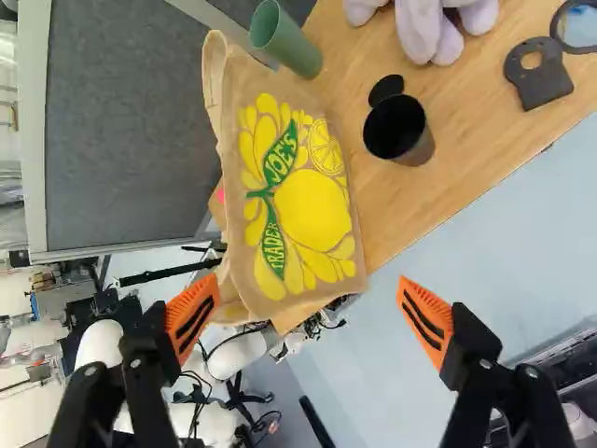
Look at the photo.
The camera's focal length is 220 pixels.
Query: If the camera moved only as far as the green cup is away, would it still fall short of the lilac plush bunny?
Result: No.
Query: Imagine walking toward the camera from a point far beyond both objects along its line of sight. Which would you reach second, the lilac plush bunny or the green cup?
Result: The lilac plush bunny.
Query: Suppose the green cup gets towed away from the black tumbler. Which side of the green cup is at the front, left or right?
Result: Left.
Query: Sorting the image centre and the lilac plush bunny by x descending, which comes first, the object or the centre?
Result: The object.
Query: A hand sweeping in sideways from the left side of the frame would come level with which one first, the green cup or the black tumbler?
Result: The green cup.
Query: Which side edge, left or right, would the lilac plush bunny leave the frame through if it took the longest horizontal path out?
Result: Left.
